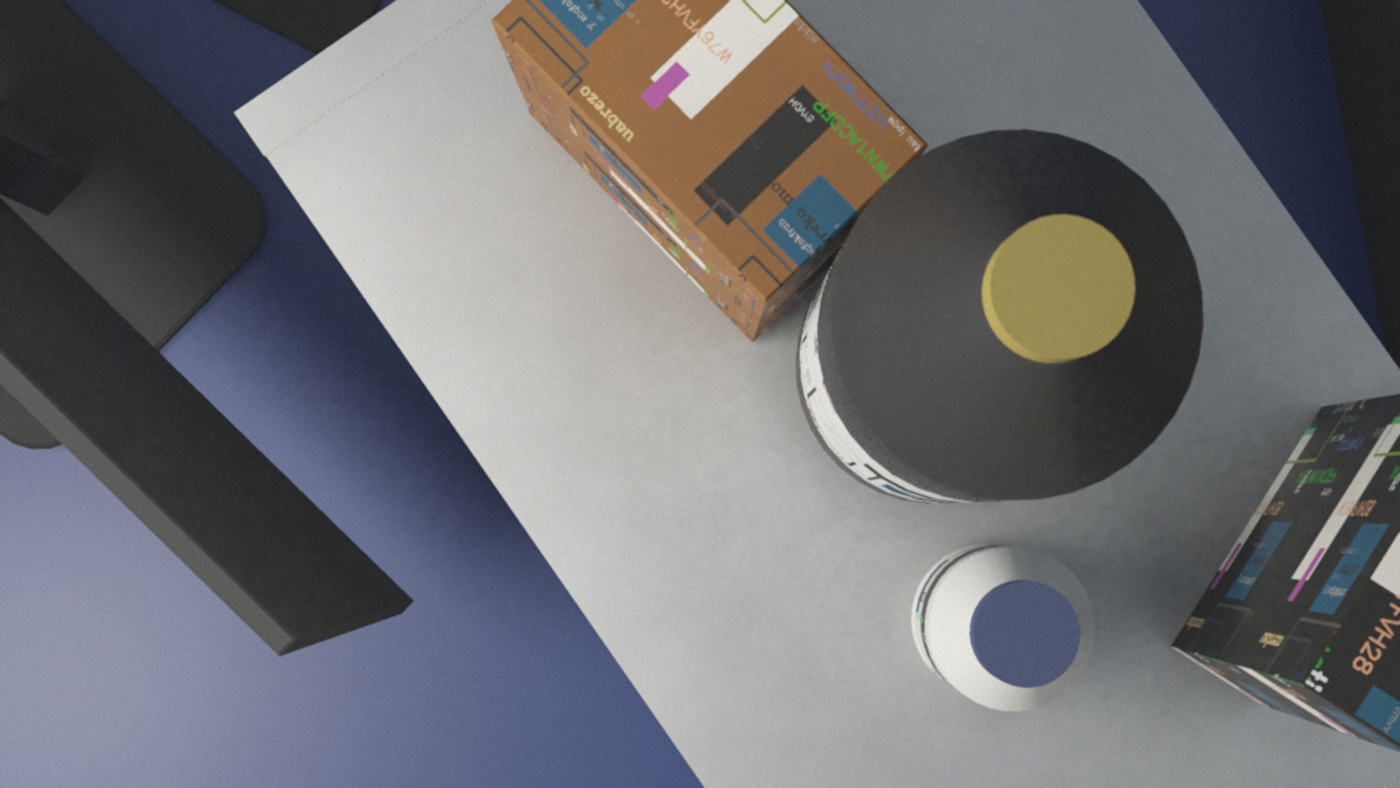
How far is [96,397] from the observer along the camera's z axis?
93.6 cm

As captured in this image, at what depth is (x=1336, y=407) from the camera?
84.5 centimetres

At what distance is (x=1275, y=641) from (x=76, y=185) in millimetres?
741

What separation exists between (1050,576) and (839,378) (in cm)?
15.9

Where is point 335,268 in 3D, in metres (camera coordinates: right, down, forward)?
(-0.176, -0.061, 1.303)

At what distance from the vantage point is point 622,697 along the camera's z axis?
1294mm

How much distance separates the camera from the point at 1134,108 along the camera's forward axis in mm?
873

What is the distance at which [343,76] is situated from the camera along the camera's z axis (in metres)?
0.87

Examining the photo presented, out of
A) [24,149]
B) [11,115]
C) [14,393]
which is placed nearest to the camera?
[14,393]

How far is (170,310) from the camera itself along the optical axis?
4.238 ft

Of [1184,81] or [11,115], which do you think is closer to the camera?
[1184,81]

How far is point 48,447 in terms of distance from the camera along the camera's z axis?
4.234ft

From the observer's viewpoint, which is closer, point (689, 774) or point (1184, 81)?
point (1184, 81)

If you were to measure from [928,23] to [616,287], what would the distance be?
0.13 meters

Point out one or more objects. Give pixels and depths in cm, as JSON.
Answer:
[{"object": "bottle", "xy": [1001, 324], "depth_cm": 55.8}]

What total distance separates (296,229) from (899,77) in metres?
0.50

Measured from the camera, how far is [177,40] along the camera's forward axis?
1.31 m

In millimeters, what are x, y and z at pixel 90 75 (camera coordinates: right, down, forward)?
(-293, -153, 1297)
